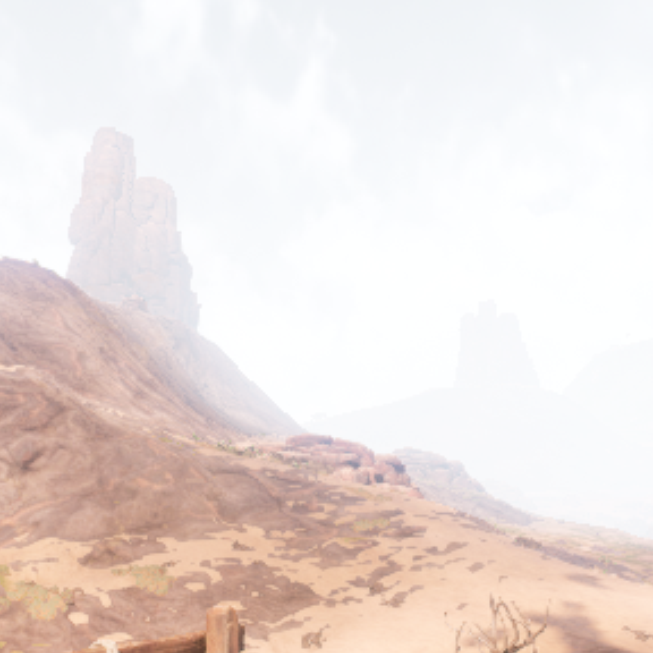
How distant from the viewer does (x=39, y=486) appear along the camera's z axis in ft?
79.3

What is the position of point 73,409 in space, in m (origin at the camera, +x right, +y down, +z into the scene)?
(-9.92, 3.37, 27.81)

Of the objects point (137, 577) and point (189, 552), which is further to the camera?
point (189, 552)

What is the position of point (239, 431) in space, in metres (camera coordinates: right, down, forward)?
(-7.77, 9.55, 62.72)

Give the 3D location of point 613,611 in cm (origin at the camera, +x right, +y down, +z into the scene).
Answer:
(690, 697, 1734)

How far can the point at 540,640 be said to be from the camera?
50.4ft

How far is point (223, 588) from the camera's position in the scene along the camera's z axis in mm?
18502

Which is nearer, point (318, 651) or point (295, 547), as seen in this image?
point (318, 651)

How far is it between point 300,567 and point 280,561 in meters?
0.71

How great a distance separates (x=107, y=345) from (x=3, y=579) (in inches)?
1133

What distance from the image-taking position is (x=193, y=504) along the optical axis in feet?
78.5

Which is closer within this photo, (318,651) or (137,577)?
(318,651)

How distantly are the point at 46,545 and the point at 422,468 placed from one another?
6124 centimetres

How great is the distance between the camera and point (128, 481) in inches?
974

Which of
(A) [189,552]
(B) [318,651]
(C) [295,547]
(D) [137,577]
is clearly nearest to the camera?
(B) [318,651]

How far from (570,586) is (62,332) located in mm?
32418

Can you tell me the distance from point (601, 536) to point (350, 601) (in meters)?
55.4

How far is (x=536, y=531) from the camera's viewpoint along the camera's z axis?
208 feet

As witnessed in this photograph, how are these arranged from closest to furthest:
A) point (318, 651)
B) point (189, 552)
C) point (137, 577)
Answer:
point (318, 651) < point (137, 577) < point (189, 552)

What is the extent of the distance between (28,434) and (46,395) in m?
2.23

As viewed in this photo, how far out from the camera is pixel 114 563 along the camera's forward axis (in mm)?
20346

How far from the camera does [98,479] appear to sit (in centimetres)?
2476

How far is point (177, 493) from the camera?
24.2 m
